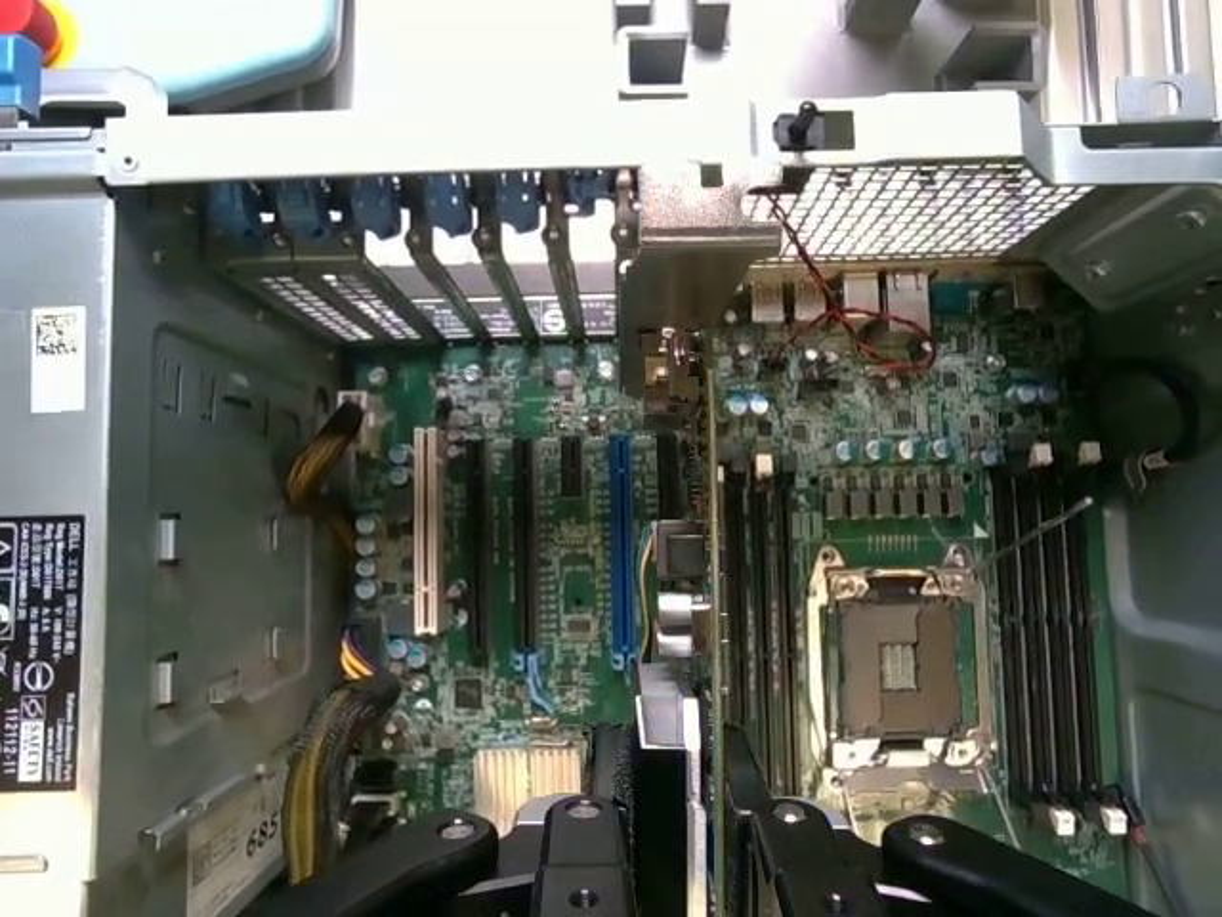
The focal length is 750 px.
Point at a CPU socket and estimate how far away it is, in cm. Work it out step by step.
Location: (898, 660)
Opposite edges: (900, 570), (900, 780)
Size in pixels = 780 - 570 = 210 px
True size: about 8.7 cm
Distance from the camera = focal length * true size / size in pixels = 750 * 8.7 / 210 = 31.1 cm
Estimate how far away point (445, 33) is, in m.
0.361
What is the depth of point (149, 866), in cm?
19.5
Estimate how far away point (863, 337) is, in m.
0.327
